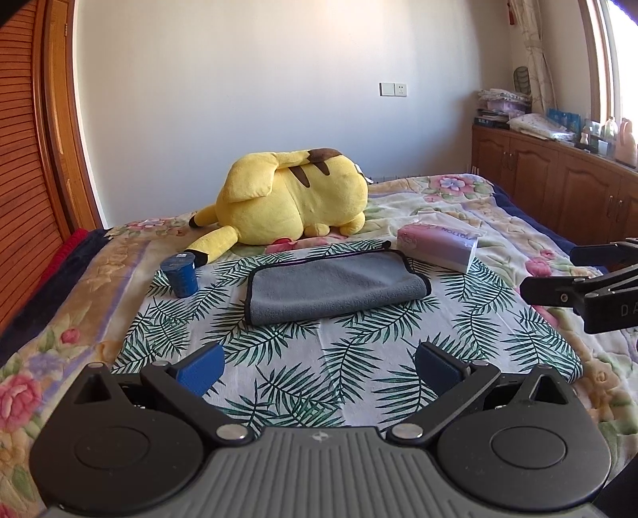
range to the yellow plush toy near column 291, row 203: 66.9 centimeters
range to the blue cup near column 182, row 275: 46.8 centimeters
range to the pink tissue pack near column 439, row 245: 51.1 centimeters
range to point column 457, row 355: 34.1 centimeters
